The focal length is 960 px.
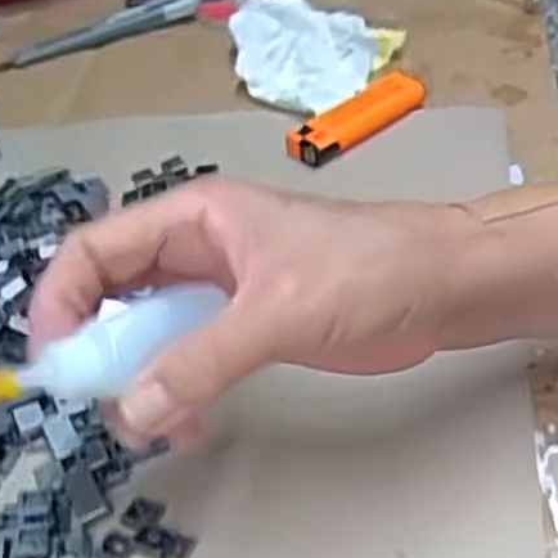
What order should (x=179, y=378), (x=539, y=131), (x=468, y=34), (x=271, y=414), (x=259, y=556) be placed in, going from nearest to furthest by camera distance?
(x=179, y=378), (x=259, y=556), (x=271, y=414), (x=539, y=131), (x=468, y=34)

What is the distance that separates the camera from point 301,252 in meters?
0.282

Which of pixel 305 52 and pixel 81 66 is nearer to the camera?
pixel 305 52

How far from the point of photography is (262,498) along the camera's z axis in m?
0.334

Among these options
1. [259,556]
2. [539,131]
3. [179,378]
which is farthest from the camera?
[539,131]

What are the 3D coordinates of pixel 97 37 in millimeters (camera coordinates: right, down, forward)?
(-110, -146, 606)

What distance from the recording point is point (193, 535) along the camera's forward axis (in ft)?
1.069

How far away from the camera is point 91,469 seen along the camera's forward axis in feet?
1.146

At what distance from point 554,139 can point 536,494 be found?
0.226 meters

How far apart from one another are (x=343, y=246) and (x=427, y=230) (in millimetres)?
28

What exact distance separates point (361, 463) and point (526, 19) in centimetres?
34.4

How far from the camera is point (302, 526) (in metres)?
0.326

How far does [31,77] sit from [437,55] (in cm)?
24.3

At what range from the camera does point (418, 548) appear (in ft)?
1.041

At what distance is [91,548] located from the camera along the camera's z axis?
33.1 centimetres

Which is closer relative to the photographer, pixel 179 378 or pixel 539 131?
pixel 179 378

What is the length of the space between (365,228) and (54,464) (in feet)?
0.485

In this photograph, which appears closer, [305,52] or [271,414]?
[271,414]

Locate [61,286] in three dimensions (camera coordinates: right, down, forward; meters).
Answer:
(-0.065, 0.002, 0.292)

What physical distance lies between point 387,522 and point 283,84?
0.281 metres

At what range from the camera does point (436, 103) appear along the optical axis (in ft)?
1.683

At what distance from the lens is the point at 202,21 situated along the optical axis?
0.624 metres

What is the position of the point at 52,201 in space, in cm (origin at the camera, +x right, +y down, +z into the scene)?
(-10.7, -3.6, 46.6)
